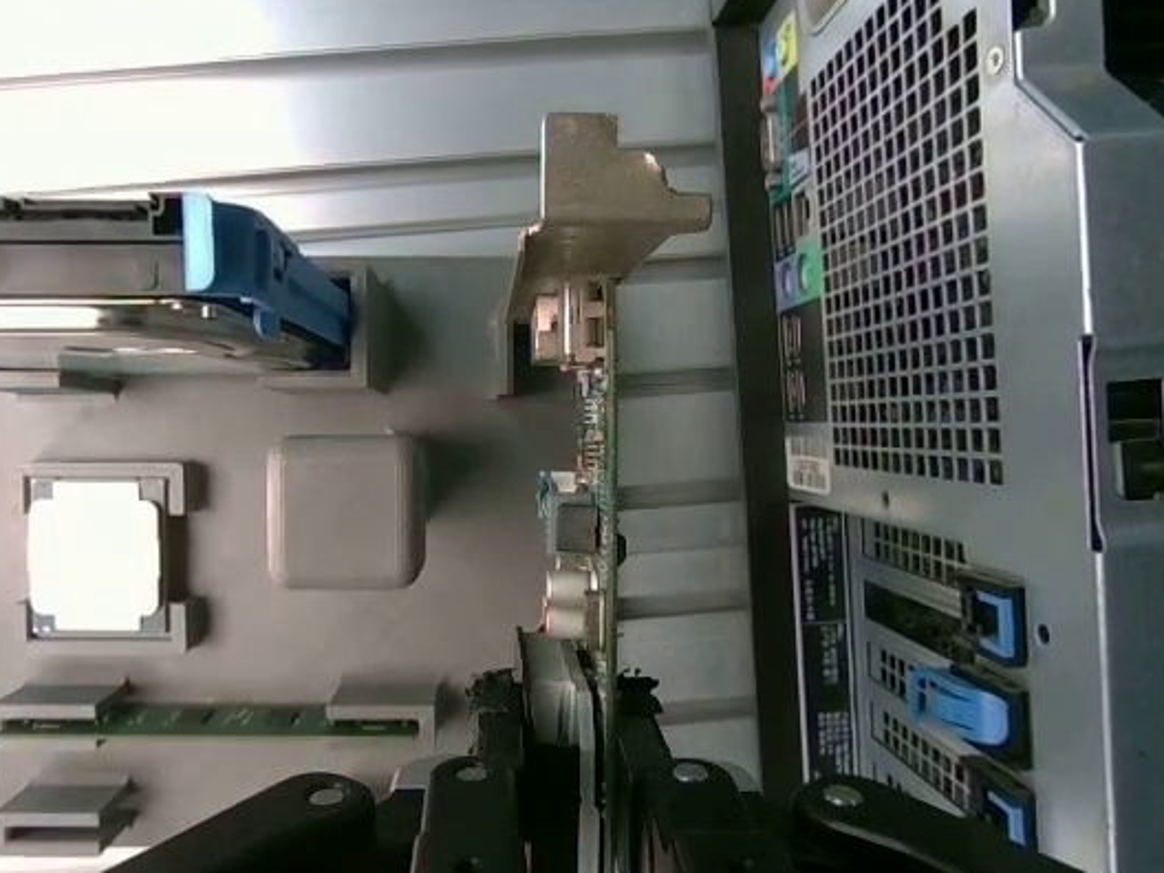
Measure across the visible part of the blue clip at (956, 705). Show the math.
Real size ≈ 2.2 cm
Endpoints: (909, 686), (1007, 727)
Apparent size = √((1007 − 909)² + (727 − 686)²) = 106 px
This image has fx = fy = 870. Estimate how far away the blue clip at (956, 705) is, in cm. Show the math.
Depth = focal length × real size ÷ apparent size = 870 × 2.2 ÷ 106 = 18.1 cm
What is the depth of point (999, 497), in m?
0.169
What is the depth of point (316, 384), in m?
0.273
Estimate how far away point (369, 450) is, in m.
0.163
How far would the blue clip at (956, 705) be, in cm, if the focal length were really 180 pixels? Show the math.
Depth = focal length × real size ÷ apparent size = 180 × 2.2 ÷ 106 = 3.7 cm
